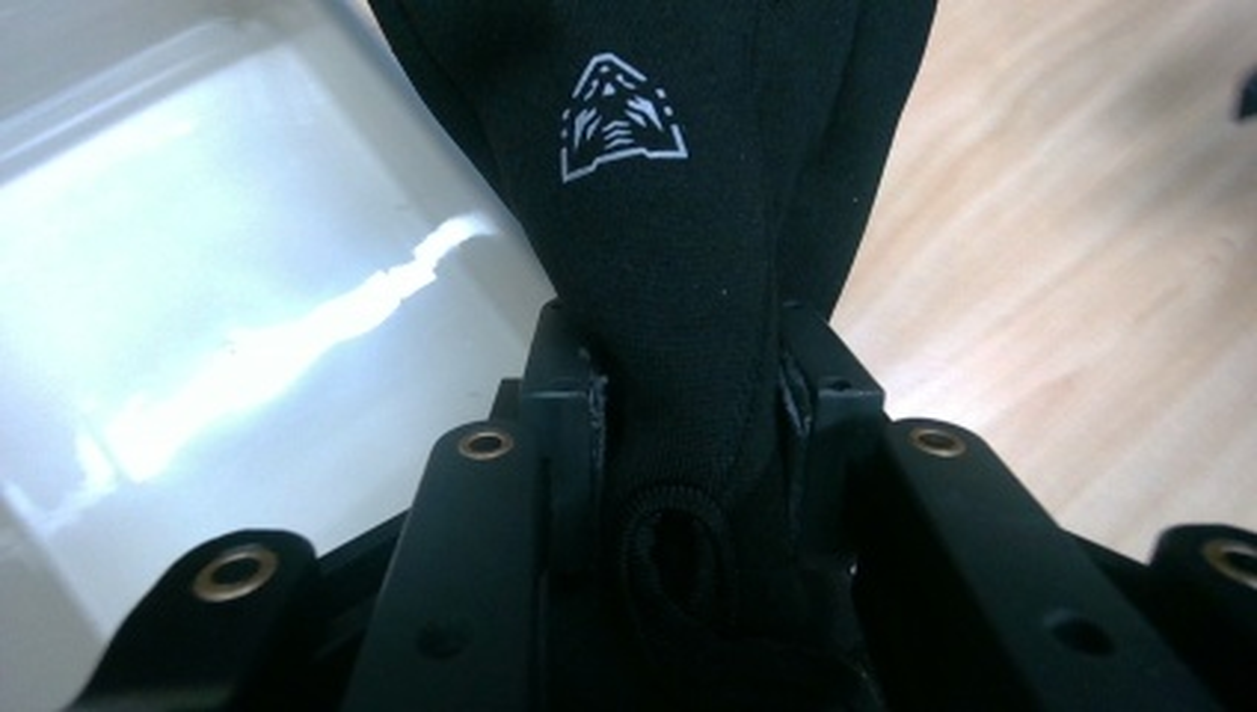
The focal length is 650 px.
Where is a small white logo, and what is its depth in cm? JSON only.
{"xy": [618, 117], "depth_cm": 8.8}
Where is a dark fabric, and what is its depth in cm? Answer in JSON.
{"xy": [668, 126], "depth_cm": 8.7}
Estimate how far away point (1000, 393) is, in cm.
28.3
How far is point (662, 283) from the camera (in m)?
0.086
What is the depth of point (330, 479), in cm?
23.6
